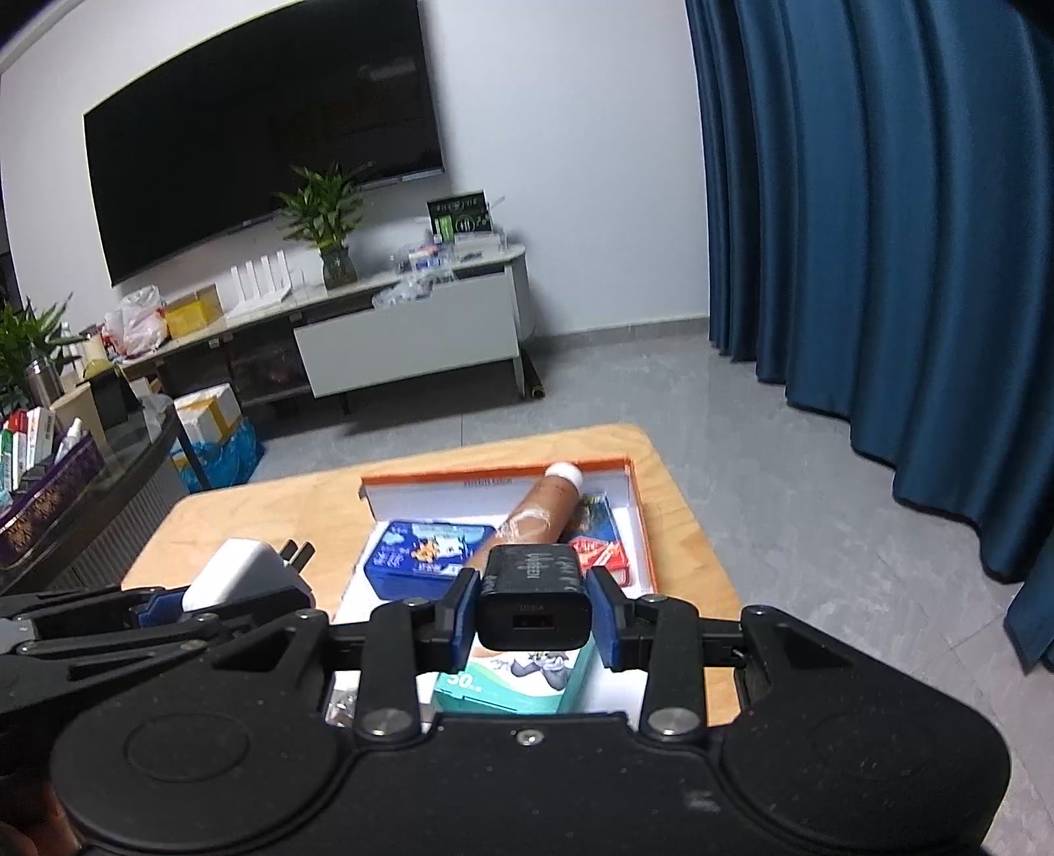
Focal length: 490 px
camera to the plant distance pls
In cm, please. Roughly is fine. Leave out the unit.
125

Now find how far the white cap @ (564, 474) is from the teal carton @ (521, 679). In cm, please. Roughly is fine. Leave out the unit.
17

Please tell me the depth of the blue tin as seen from the camera. In cm, please. Roughly is fine. Leave out the unit.
33

What's the grasp width for the black USB charger (cm)? Roughly is fine. Leave out the unit.
3

Calculate the distance from the TV stand @ (409, 330) to the plant @ (327, 224). In cm, please. Roughly is fine. Leave out the unit.
46

Which has the larger depth value, the TV stand or the white cap?
TV stand

Straight-line distance, the blue tin @ (429, 557) to the black USB charger @ (532, 593) (cm)? Roughly is fine. Leave out the unit.
23

